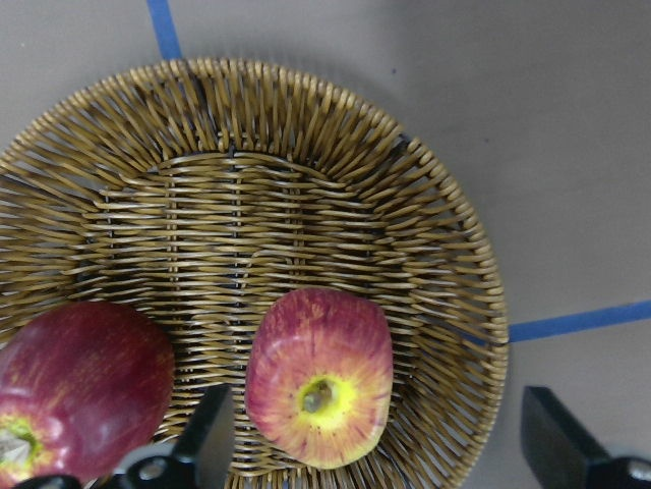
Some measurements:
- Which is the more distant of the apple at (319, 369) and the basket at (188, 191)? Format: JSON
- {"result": "basket"}
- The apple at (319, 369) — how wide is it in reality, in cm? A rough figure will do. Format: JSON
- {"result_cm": 7}
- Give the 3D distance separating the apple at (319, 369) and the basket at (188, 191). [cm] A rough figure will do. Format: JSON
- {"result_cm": 11}
